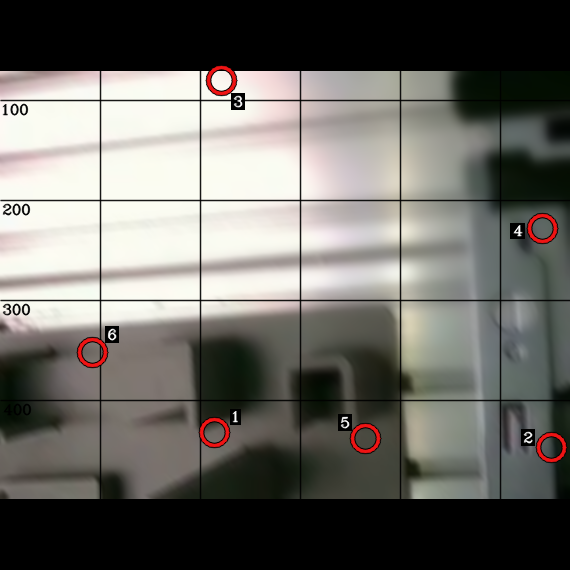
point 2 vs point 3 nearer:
point 2
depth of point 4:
17.9 centimetres
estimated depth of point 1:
38.8 centimetres
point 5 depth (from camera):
36.4 centimetres
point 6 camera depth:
40.9 centimetres
